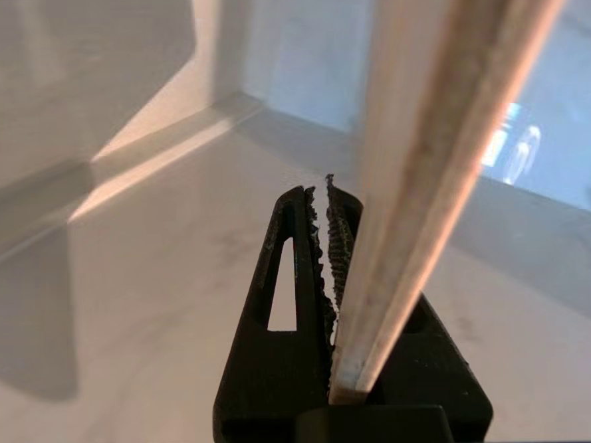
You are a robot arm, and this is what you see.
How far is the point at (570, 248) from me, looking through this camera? 50.0 centimetres
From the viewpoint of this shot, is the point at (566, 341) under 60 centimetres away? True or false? true
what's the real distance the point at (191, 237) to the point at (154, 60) 22.5 centimetres
